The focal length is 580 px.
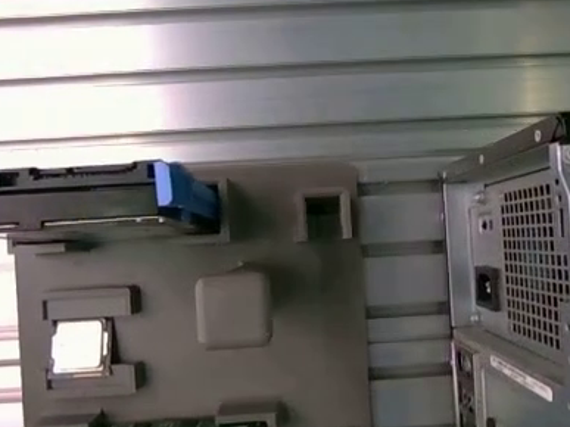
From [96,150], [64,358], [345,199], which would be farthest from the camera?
[96,150]

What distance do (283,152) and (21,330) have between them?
0.20 m

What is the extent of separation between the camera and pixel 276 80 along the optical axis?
378mm

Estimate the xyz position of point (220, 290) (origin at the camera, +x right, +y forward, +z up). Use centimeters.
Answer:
(-2.5, 22.9, -3.0)

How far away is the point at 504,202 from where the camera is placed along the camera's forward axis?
0.987ft

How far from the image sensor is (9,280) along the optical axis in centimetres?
37.4

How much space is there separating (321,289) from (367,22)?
6.87 inches

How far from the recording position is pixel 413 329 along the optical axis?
370 millimetres

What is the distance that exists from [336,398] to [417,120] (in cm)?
18.5

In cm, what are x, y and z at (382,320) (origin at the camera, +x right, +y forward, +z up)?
(6.2, 37.0, -6.9)

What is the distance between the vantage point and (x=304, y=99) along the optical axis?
37.7cm

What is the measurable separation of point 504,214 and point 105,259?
23.8 cm

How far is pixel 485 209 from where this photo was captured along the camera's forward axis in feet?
1.09

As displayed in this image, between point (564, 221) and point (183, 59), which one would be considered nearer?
point (564, 221)

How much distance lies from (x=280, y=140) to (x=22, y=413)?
23.9 centimetres

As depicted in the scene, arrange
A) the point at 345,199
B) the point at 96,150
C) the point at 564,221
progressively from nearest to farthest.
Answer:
the point at 564,221, the point at 345,199, the point at 96,150

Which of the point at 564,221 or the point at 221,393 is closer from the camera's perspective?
the point at 564,221

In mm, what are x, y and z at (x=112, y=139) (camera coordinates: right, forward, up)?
(-110, 378, 47)

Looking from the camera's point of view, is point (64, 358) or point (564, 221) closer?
point (564, 221)

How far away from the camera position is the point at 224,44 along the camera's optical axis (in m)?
0.38

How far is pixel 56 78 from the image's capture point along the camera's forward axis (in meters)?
0.38

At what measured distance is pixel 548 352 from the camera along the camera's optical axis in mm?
253

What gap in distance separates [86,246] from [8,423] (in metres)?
0.12
